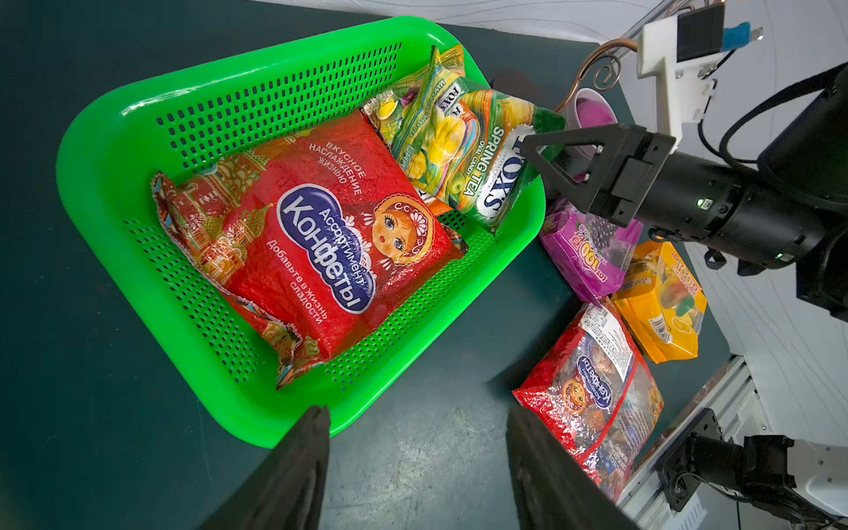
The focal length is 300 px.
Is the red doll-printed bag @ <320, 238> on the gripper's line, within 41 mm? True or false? false
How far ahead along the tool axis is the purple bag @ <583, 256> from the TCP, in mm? around 311 mm
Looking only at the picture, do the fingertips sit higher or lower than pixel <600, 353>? lower
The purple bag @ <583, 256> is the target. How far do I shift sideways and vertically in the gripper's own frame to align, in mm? 229 mm to the right, 98 mm down
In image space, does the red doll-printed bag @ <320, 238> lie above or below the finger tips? above
